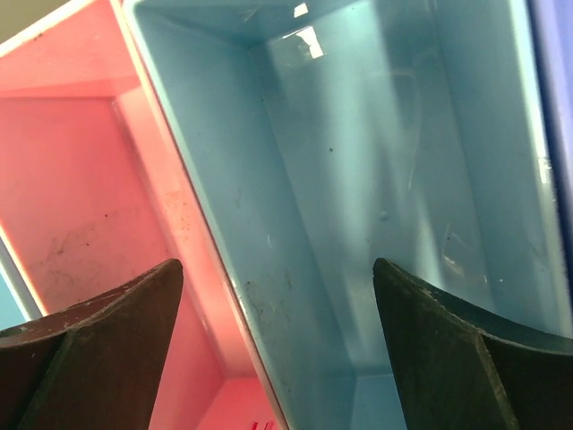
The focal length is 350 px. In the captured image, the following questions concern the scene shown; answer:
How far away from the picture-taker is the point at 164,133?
8.4 cm

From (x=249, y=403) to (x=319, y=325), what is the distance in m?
0.067

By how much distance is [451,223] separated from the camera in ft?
0.450

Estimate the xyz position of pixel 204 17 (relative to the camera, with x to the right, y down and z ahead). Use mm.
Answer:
(-22, -54, 94)

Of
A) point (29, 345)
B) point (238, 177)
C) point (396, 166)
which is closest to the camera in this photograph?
point (29, 345)

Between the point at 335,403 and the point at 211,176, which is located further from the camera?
the point at 335,403

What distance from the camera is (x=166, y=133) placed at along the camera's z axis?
3.28 inches

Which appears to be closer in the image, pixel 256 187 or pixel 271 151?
pixel 256 187

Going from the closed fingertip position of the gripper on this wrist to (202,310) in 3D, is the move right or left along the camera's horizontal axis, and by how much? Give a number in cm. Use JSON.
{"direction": "left", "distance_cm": 4.0}

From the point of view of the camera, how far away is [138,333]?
0.334 feet

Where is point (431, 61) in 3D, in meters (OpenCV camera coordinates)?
(0.051, -0.055, 0.121)

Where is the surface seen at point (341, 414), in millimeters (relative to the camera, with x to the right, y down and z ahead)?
(23, 80, 142)

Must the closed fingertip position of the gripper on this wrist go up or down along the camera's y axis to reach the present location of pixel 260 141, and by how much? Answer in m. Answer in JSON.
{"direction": "up", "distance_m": 0.049}

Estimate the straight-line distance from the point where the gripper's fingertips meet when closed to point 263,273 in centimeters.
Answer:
4.1

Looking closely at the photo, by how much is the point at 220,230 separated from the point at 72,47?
69mm

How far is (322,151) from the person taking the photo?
14.3 cm

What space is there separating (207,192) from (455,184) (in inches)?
3.74

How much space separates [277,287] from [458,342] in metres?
0.056

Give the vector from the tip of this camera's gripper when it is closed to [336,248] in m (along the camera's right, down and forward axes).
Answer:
(0.025, -0.007, 0.005)

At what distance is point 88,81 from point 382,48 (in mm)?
110

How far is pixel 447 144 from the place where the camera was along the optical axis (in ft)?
0.422

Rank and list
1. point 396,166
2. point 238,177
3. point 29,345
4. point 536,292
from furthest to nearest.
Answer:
point 396,166 > point 238,177 > point 536,292 > point 29,345

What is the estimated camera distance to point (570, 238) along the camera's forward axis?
2.60 inches

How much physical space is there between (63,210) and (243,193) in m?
0.074

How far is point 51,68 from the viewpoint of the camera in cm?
10.9

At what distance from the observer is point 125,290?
0.103 metres

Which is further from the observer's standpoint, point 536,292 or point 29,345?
point 536,292
